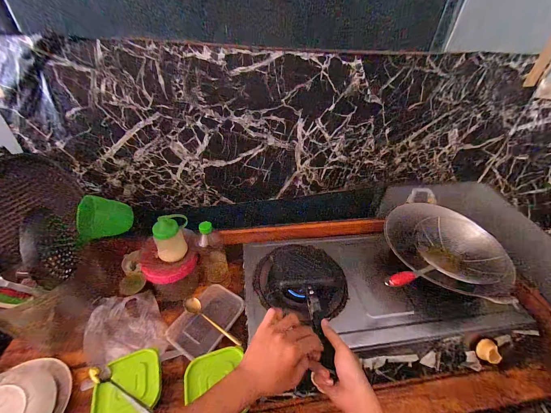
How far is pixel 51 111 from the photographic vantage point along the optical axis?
20.97 inches

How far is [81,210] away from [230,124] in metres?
0.412

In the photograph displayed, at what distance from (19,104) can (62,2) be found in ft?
0.766

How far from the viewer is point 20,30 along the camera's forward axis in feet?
1.443

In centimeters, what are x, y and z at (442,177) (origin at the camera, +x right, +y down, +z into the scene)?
(65.4, -11.2, 95.5)

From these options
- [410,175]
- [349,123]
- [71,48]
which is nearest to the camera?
[71,48]

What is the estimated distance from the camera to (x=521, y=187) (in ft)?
2.832

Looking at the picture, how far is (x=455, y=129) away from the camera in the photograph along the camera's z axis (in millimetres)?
835

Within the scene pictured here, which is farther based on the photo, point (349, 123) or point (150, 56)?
point (349, 123)

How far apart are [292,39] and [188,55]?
234mm

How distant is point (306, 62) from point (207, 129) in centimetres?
29.5

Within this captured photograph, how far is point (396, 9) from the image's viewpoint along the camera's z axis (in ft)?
1.854

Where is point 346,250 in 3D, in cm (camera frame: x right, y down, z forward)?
(22.7, 14.1, 78.5)

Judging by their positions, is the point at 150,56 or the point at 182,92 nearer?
the point at 150,56

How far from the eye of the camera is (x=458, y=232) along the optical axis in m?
0.725

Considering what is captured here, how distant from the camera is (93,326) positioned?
1.808 feet

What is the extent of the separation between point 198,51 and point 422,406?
3.073 feet

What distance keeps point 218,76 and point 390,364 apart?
0.769 metres

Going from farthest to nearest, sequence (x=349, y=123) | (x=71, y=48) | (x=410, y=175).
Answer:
(x=410, y=175) → (x=349, y=123) → (x=71, y=48)

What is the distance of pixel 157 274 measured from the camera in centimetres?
65.2

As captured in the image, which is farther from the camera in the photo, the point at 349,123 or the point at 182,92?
the point at 349,123

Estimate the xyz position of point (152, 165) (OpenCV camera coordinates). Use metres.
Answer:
(-0.333, -0.112, 0.664)

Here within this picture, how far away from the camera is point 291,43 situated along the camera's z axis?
1.825 ft
